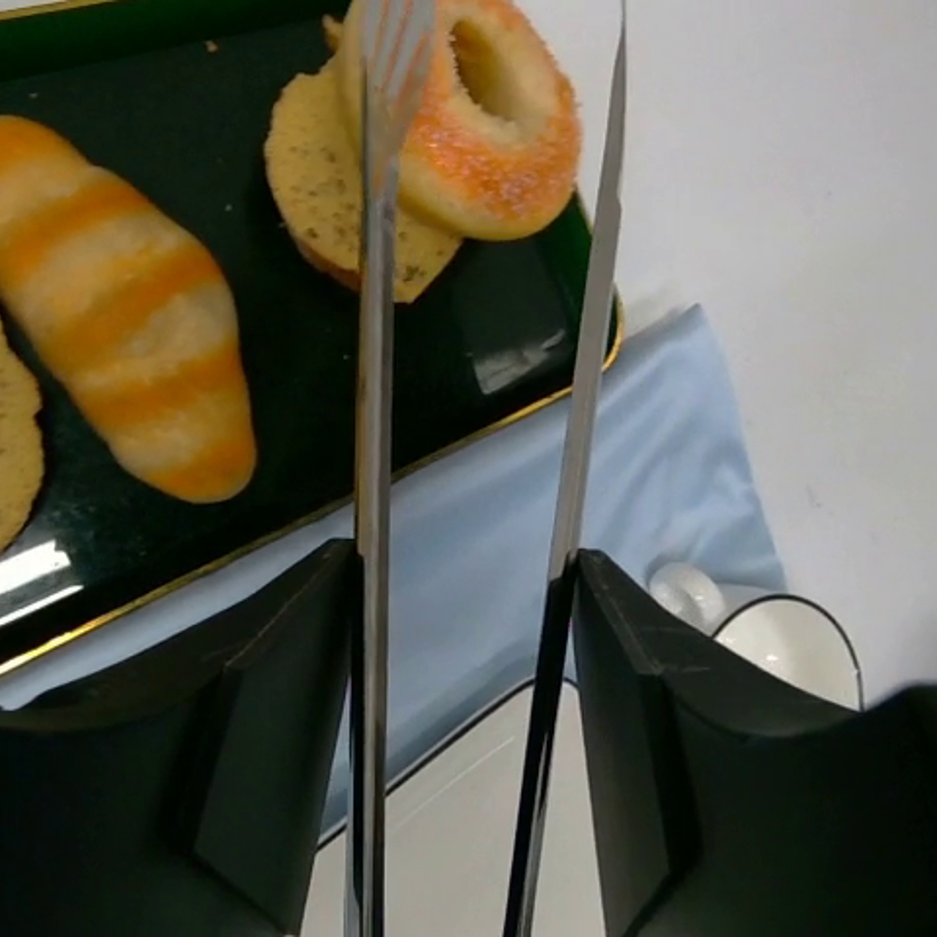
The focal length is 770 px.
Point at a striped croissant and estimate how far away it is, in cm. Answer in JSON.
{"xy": [120, 293], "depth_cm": 22.7}
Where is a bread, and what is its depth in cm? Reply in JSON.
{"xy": [496, 122], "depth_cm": 26.2}
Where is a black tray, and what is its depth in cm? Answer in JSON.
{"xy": [514, 342], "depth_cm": 32.5}
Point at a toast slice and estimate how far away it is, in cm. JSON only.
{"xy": [321, 184], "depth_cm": 26.5}
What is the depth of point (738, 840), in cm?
5.7
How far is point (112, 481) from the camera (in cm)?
25.7
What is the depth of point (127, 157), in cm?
26.0
